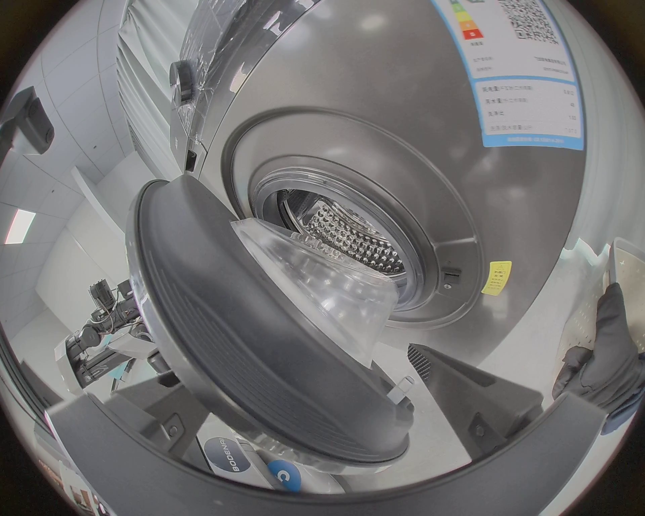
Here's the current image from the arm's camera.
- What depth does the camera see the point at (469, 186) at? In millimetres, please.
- It's about 85 millimetres away.
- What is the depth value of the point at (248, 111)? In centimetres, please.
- Close to 12.4 centimetres.
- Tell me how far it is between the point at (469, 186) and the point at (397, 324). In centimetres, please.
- My estimate is 32.4 centimetres.
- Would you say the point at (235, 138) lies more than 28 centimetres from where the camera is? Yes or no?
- no
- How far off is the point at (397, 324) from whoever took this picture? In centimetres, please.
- Approximately 34.1 centimetres.
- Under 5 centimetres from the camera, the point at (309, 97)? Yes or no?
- no
